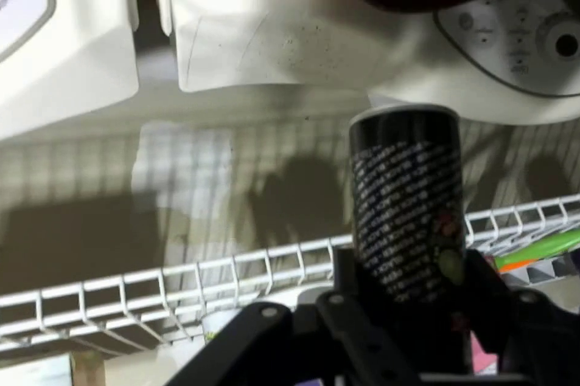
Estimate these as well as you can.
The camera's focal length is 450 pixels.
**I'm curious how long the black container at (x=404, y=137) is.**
About 6.5 centimetres.

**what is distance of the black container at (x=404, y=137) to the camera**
14.7 centimetres from the camera.

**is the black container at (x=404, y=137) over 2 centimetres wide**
Yes

